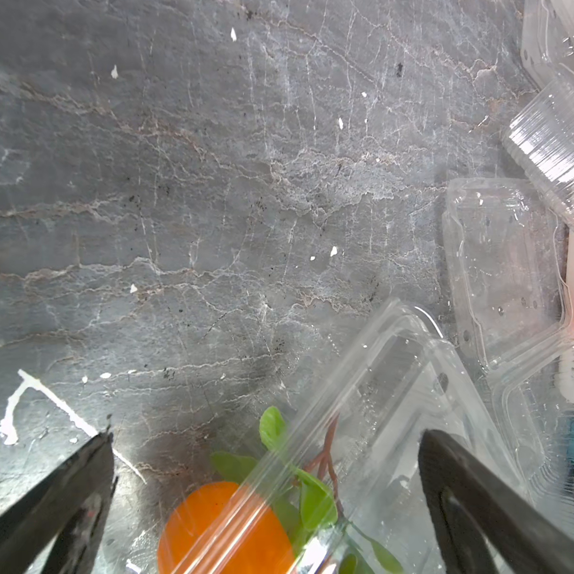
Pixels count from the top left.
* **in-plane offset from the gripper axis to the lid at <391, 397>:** 3.4 inches right / 3.5 inches down
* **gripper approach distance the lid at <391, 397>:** 4.2 inches
